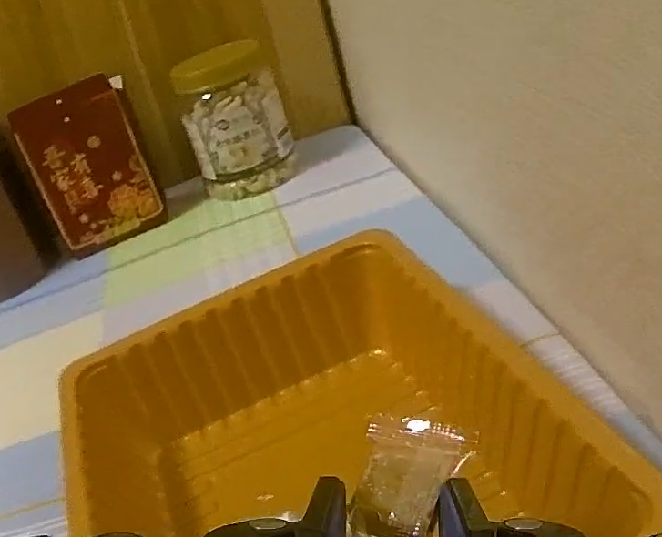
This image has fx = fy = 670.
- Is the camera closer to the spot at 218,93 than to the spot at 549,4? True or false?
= False.
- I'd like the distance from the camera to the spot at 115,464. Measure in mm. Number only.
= 334
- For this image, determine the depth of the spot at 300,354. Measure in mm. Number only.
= 405
